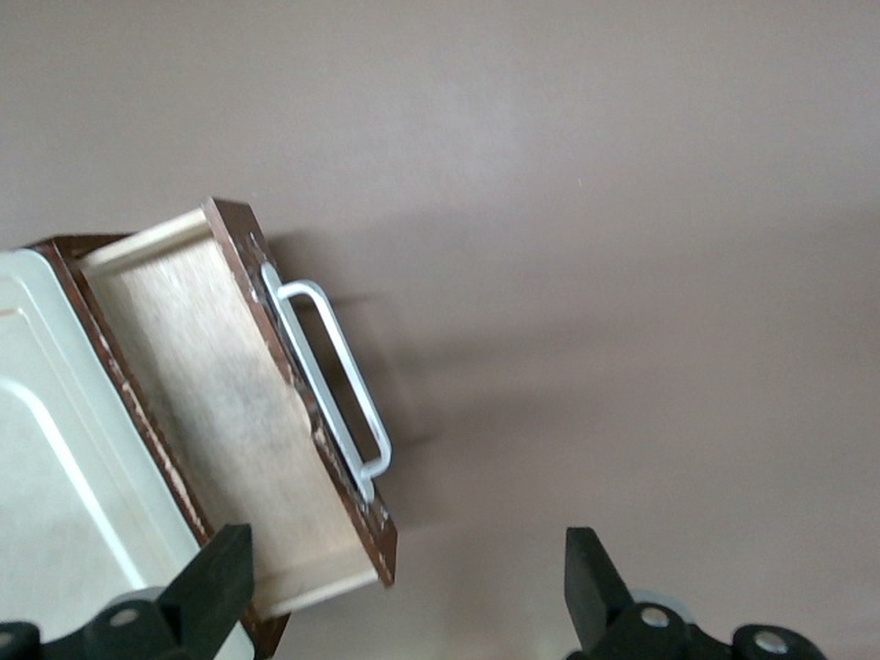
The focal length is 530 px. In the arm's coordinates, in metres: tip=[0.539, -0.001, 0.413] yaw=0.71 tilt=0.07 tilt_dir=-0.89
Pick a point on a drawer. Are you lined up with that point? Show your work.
Drawer: at (187, 322)
Going straight down, the gripper lands at: (430, 293)
Gap right in the picture ≈ -0.188 m
Gap up in the picture ≈ 0.007 m, after correcting for the viewing angle (in raw pixels, the point is below the landing spot)
Picture right, in the arm's axes = (cos(yaw), sin(yaw)) = (cos(0.71), sin(0.71)) = (0.758, 0.652)
Picture up, in the arm's axes = (-sin(yaw), cos(yaw)) = (-0.652, 0.758)
Move = gap right × picture right + gap up × picture up = -0.188 × (0.758, 0.652) + 0.007 × (-0.652, 0.758) = (-0.147, -0.117) m
Target = tip + move = (0.539, -0.001) + (-0.147, -0.117) = (0.392, -0.118) m
Distance to move = √((-0.147)² + (-0.117)²) = 0.188 m
Lined up (within 0.02 m)? 0.188 ≥ 0.02, so no
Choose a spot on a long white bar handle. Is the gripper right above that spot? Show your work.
Long white bar handle: at (365, 473)
Going straight down, the gripper lands at: (430, 293)
Gap right in the picture ≈ -0.049 m
Gap up in the picture ≈ -0.107 m
Picture right, in the arm's axes = (cos(yaw), sin(yaw)) = (cos(0.71), sin(0.71)) = (0.758, 0.652)
Picture up, in the arm's axes = (-sin(yaw), cos(yaw)) = (-0.652, 0.758)
Move = gap right × picture right + gap up × picture up = -0.049 × (0.758, 0.652) + (-0.107) × (-0.652, 0.758) = (0.033, -0.113) m
Target = tip + move = (0.539, -0.001) + (0.033, -0.113) = (0.572, -0.114) m
Distance to move = √(0.033² + (-0.113)²) = 0.118 m
Lined up (within 0.02 m)? 0.118 ≥ 0.02, so no
